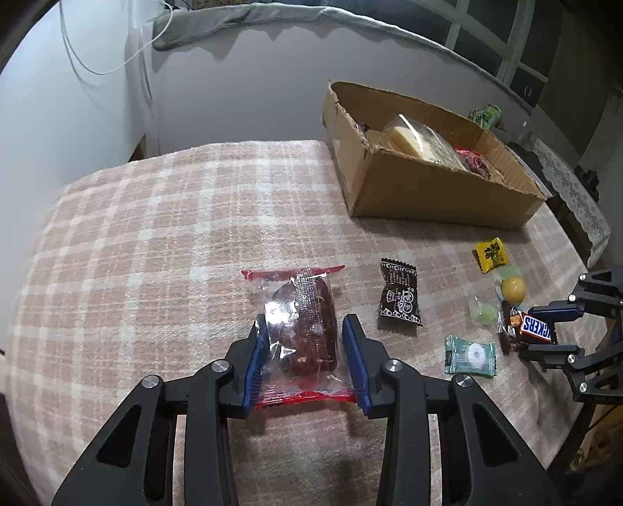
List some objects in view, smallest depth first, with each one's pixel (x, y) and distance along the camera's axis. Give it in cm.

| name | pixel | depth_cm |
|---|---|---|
| red snack package | [306, 361] | 9.5 |
| green snack bag | [462, 355] | 12.4 |
| black candy wrapper | [398, 300] | 13.8 |
| cardboard box | [377, 181] | 15.2 |
| yellow wrapped candy | [490, 255] | 17.7 |
| bread in plastic bag | [405, 135] | 20.8 |
| red snack package | [476, 163] | 21.9 |
| green snack bag | [487, 117] | 59.2 |

